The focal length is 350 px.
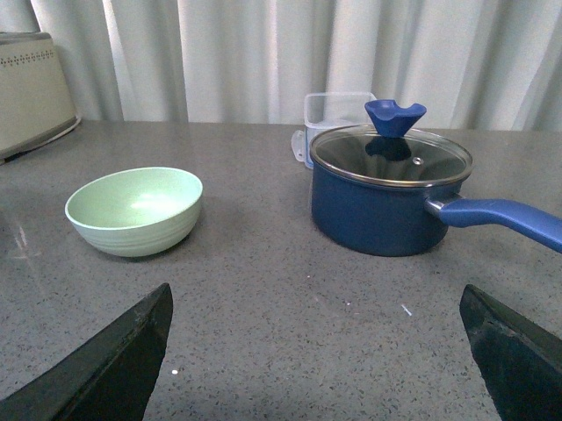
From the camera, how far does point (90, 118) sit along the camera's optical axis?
0.809 m

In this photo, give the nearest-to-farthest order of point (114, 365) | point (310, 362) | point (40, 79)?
1. point (114, 365)
2. point (310, 362)
3. point (40, 79)

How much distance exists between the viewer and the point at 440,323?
290 millimetres

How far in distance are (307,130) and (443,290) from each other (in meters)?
0.319

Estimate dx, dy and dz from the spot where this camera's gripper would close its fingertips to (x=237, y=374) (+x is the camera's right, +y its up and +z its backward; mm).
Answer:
(-39, -92, -149)

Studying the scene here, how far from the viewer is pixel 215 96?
2.497 ft

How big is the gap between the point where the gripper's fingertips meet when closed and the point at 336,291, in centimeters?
23.1

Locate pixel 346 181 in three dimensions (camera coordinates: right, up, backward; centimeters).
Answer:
(6.2, 3.2, -33.6)

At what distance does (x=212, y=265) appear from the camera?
355 millimetres

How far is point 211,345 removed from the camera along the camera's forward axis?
27.1 centimetres

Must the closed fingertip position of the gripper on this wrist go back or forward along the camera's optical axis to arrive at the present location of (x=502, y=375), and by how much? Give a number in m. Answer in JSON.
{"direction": "back", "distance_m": 0.017}

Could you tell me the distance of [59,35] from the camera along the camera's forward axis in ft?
2.307

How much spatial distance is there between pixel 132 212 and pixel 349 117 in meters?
0.498

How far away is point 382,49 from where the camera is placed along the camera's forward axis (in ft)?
2.273

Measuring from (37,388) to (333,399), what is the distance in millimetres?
210

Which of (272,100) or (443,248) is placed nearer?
(443,248)

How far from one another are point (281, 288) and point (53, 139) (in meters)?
0.623

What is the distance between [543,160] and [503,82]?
8.82 inches

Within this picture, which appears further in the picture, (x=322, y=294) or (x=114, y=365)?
(x=322, y=294)

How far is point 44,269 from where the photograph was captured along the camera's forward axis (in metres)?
0.350

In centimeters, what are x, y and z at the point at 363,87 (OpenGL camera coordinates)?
(16.6, 26.1, -71.1)

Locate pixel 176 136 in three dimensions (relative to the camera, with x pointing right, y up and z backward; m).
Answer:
(-0.211, 0.158, -0.704)

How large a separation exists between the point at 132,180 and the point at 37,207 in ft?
0.502

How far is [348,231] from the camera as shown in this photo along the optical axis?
366 millimetres

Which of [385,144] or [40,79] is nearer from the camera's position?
[385,144]

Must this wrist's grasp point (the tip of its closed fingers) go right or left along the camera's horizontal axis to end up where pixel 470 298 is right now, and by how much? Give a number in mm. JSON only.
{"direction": "right", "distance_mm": 44}

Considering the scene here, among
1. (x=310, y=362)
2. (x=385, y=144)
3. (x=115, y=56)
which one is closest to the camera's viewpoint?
(x=310, y=362)
